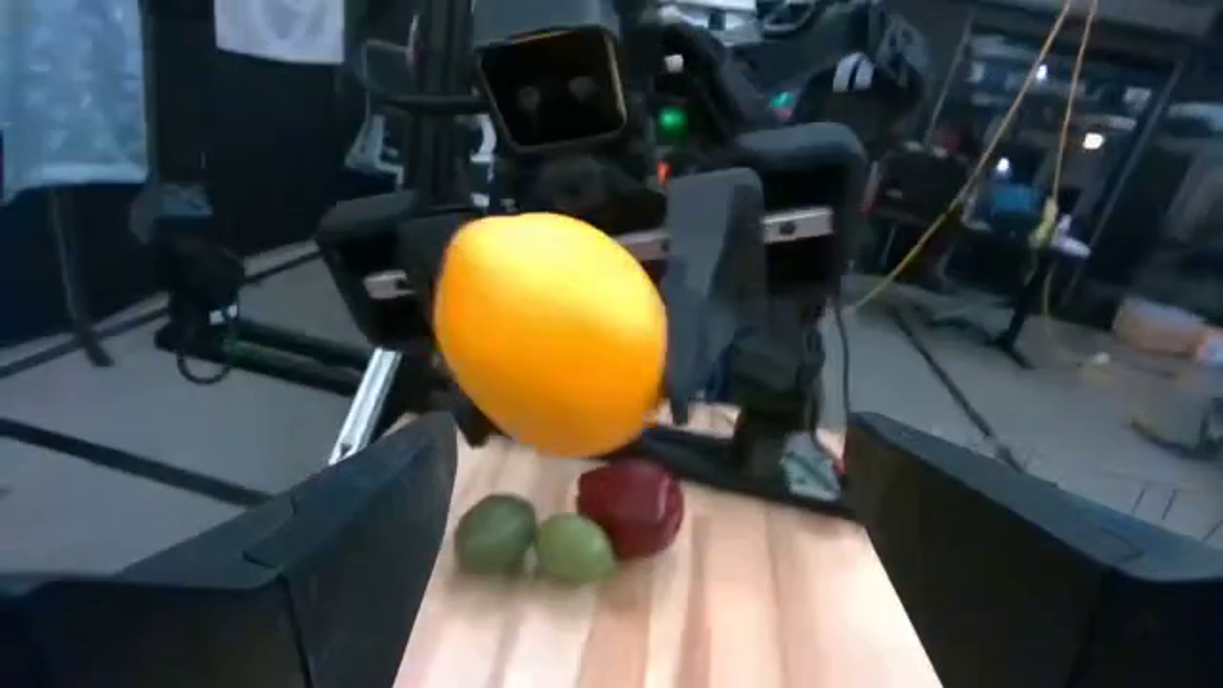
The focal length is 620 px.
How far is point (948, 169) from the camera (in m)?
3.570
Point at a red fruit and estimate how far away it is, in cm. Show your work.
Location: (631, 497)
Edge pixels: (584, 515), (682, 501)
Size in pixels = √((682 - 584)² + (515 - 501)²) = 99 px
Actual size ≈ 7.8 cm
Distance = focal length · actual size / size in pixels = 620 · 7.8 / 99 = 48.8 cm
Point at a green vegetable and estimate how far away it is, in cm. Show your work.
Location: (493, 534)
Edge pixels: (455, 534), (534, 534)
Size in pixels = 534 - 455 = 79 px
Actual size ≈ 5.6 cm
Distance = focal length · actual size / size in pixels = 620 · 5.6 / 79 = 43.9 cm
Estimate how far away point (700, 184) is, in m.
0.189
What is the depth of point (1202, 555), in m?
0.061
